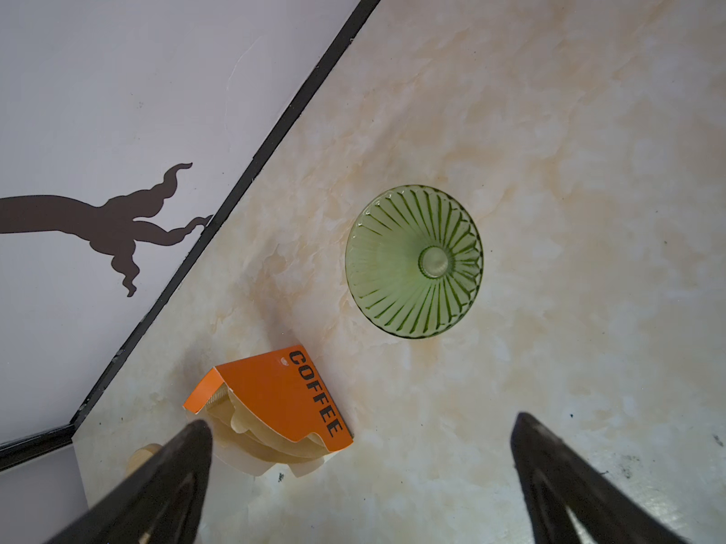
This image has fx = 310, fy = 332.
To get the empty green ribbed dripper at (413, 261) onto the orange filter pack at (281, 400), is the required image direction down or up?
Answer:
down
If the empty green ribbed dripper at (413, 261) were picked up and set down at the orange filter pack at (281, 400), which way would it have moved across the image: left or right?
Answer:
left
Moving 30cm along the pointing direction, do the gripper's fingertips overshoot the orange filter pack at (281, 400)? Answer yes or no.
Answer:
yes
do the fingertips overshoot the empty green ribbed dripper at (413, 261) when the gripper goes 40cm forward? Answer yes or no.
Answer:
yes
